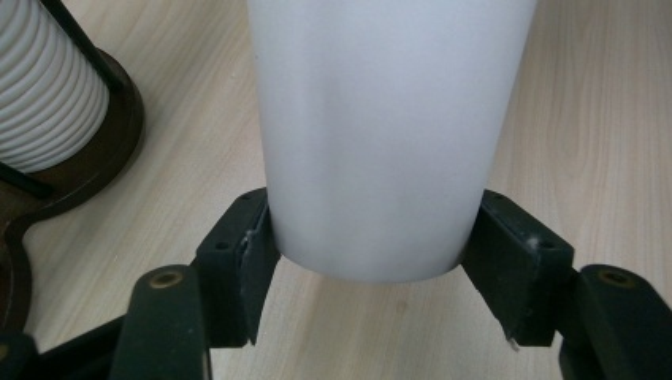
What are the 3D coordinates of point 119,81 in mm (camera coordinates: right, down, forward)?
(-117, -59, 184)

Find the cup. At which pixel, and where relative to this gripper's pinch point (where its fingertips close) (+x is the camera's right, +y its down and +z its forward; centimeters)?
(381, 133), offset (-0.2, -1.7, -5.3)

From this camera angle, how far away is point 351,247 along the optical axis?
2.86 inches

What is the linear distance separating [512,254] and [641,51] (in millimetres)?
269

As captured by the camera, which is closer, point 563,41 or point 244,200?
point 244,200

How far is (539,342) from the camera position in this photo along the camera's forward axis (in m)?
0.07

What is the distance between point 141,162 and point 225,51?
86 millimetres

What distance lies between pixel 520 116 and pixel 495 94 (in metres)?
0.17

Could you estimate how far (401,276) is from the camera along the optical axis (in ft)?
0.25

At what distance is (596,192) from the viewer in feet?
0.64

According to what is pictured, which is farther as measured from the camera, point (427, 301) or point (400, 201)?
point (427, 301)

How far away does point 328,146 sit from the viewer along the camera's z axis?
0.06 metres

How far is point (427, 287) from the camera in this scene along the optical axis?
168mm

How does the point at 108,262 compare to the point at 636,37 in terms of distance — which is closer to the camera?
the point at 108,262

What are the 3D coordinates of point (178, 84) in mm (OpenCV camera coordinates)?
(-94, -63, 203)

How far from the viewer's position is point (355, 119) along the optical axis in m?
0.06

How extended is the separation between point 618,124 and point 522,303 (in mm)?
210

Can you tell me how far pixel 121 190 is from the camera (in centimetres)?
17.6
